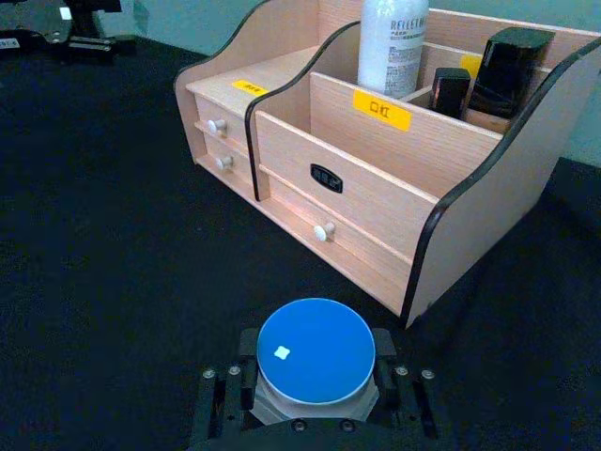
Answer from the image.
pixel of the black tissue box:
not visible
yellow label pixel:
382,110
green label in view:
N
